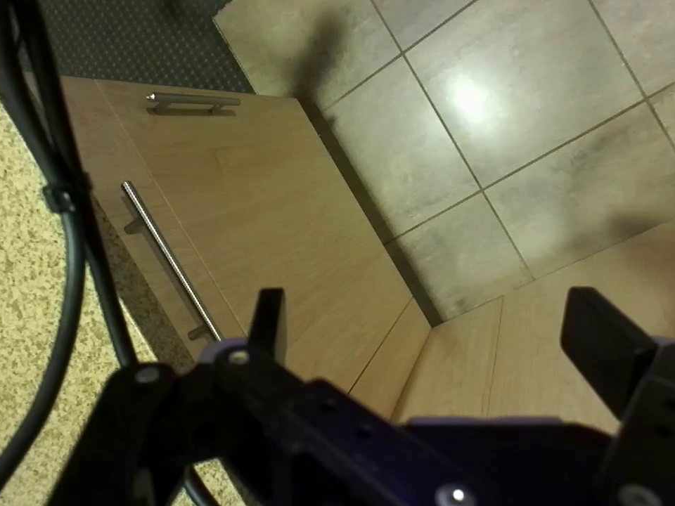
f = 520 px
**Question:** The spot at pixel (219,480) is how far from the camera? No need to be exact. Say it as you would aloud.
**Answer:** Four hundred forty-nine millimetres.

**Question:** In terms of depth, which comes first from the camera: the spot at pixel (515,168) or the spot at pixel (79,74)?
**Answer:** The spot at pixel (515,168).

**Question:** Which of the spot at pixel (238,63) and the spot at pixel (8,213) is at the greater distance from the camera?
**Answer:** The spot at pixel (238,63).

**Question:** Distance of the spot at pixel (556,44) from camera < 800 millimetres? (Y/N)
**Answer:** N.

**Question:** Compute the depth of the spot at pixel (464,253) in camera coordinates. No need to be exact. Say it as you would aloud.
**Answer:** One thousand one hundred seventy millimetres.

**Question:** distance between the spot at pixel (219,480) and the spot at pixel (464,253)? No need to be exact. Say it as you would aloud.
**Answer:** Eight hundred forty-four millimetres.

